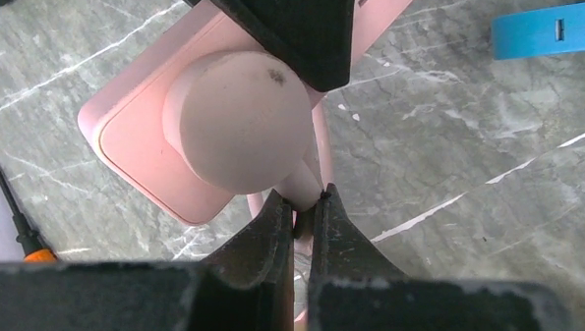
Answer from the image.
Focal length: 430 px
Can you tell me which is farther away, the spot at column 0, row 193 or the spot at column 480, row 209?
spot at column 0, row 193

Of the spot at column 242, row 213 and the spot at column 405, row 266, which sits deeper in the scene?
spot at column 242, row 213

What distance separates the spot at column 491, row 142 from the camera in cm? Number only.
21.4

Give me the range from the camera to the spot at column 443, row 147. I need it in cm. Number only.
22.7

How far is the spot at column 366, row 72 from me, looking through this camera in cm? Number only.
23.9

